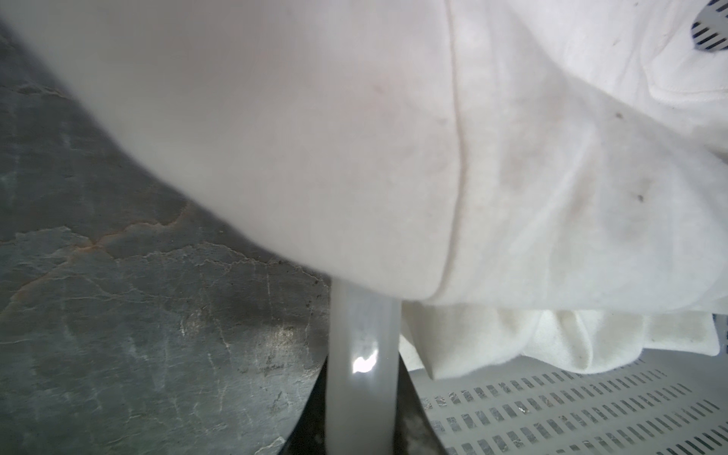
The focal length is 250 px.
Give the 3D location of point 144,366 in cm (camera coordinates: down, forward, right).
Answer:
(7.2, 13.2, -11.4)

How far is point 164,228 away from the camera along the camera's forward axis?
133mm

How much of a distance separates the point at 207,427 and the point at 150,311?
6.8cm

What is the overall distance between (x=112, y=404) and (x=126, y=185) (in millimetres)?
103

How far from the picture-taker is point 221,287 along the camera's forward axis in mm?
141

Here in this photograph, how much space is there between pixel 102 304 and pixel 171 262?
35 mm

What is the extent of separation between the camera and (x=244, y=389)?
146 mm

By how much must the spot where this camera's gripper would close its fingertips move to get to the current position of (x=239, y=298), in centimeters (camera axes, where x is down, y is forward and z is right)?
(-0.8, 4.9, -7.1)

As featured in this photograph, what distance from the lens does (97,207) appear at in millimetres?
124

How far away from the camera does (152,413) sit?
0.437ft

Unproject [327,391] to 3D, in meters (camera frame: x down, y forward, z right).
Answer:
(0.041, 0.065, -0.009)

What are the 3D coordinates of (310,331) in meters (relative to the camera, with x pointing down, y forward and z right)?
(0.066, 0.157, -0.032)

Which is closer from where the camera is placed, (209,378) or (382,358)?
(382,358)

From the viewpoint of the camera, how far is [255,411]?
0.486 feet

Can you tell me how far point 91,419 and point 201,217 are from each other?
0.346 ft

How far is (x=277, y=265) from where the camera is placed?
0.150 m

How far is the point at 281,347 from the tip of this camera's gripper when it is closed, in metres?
0.078

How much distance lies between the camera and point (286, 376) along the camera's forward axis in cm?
15.3

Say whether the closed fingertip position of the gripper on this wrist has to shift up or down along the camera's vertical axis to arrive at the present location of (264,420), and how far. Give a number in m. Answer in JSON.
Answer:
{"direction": "down", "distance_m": 0.062}

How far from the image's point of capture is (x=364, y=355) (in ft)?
0.207

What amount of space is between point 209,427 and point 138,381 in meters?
0.044

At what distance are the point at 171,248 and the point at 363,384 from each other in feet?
0.416

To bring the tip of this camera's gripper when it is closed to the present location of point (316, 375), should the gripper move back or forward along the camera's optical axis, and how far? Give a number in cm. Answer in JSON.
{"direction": "forward", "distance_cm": 6.3}

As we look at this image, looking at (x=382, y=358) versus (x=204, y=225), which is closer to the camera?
(x=382, y=358)

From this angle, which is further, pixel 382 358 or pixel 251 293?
pixel 251 293
